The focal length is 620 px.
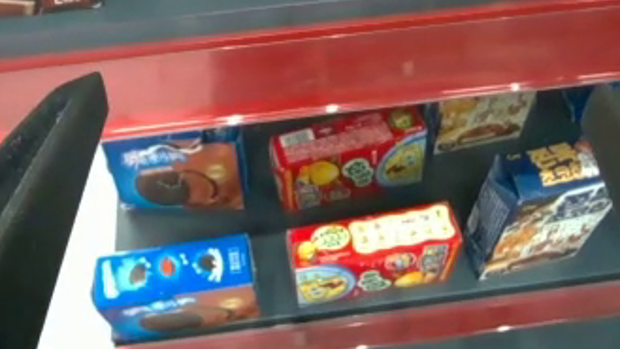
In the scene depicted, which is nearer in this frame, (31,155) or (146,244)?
(31,155)

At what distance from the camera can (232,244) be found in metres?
0.508

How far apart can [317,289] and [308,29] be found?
0.342 m

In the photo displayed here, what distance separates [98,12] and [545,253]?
457 mm

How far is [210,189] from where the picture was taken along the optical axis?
0.592m

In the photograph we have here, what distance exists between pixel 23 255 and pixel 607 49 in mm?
241

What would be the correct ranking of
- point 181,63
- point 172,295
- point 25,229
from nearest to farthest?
point 25,229 → point 181,63 → point 172,295

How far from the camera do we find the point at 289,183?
576 millimetres

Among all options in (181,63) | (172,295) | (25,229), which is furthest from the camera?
(172,295)

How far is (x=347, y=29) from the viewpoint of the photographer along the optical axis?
23.5cm

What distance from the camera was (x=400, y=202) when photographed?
63.0cm

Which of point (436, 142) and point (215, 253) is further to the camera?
point (436, 142)

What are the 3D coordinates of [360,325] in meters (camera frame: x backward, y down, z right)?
(-0.568, 0.136, 0.046)

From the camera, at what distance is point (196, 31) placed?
233mm

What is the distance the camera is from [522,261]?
1.848 feet

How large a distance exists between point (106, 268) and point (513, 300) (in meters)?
0.362

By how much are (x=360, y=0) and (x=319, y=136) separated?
0.325 m

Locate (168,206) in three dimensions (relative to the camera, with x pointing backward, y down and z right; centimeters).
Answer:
(-60.7, 3.1, -13.9)

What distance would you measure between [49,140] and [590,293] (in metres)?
0.581

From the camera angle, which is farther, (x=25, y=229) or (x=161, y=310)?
(x=161, y=310)

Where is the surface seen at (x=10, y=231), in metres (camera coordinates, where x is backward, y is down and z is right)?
(-0.085, 0.008, -0.042)

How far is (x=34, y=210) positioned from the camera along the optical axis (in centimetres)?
9.2

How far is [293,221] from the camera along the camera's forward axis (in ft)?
2.000
